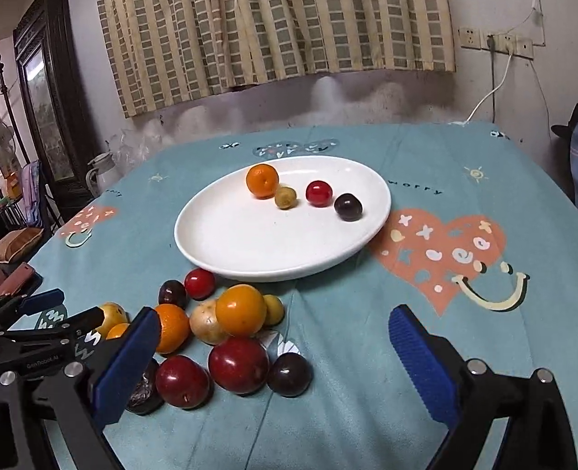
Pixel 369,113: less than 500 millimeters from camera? No
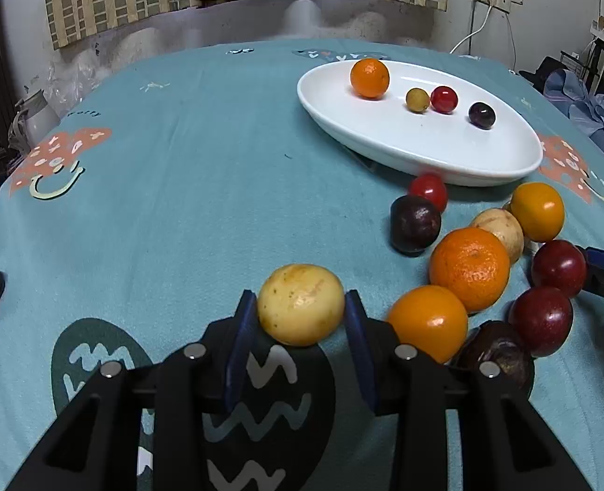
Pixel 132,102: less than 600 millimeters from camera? Yes
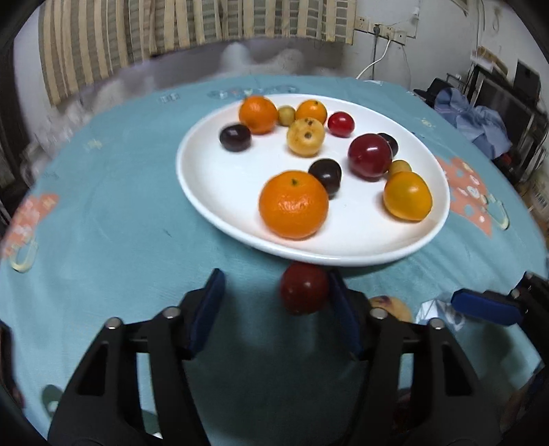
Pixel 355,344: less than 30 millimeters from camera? No
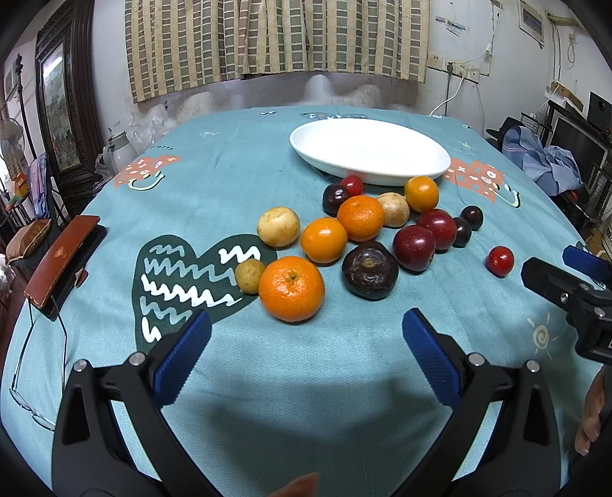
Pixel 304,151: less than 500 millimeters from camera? Yes
